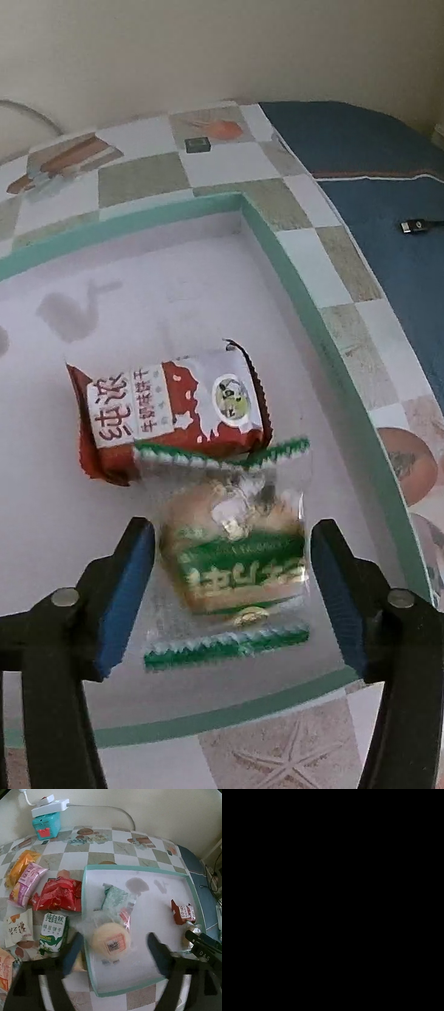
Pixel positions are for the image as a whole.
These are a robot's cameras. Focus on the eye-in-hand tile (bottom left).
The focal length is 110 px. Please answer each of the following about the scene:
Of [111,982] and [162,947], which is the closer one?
[162,947]

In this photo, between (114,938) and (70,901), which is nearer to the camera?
(114,938)

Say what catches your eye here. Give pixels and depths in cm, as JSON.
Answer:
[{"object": "checked table", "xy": [100, 847], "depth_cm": 26.3}, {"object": "red bag", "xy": [58, 895], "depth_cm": 15.8}, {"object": "green-and-white carton-print packet", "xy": [53, 931], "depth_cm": 14.0}, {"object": "tray", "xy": [193, 889], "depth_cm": 23.5}]

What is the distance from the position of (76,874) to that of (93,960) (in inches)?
6.83

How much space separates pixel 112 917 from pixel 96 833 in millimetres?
290

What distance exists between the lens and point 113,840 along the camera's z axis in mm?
285

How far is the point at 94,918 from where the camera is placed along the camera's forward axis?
0.427ft

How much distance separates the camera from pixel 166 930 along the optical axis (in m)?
0.198

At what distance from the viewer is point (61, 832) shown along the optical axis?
27.3cm

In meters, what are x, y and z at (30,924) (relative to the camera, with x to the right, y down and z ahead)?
(-0.144, 0.041, 0.144)

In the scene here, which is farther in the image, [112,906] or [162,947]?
[112,906]

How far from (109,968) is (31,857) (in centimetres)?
29.1

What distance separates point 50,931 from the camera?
139mm

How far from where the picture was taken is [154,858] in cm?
28.6

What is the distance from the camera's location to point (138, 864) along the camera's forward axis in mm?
261

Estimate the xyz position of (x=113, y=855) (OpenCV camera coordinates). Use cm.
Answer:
(0.7, -11.8, 25.8)

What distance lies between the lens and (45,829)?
212mm

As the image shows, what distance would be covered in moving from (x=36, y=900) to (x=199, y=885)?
49.8 centimetres
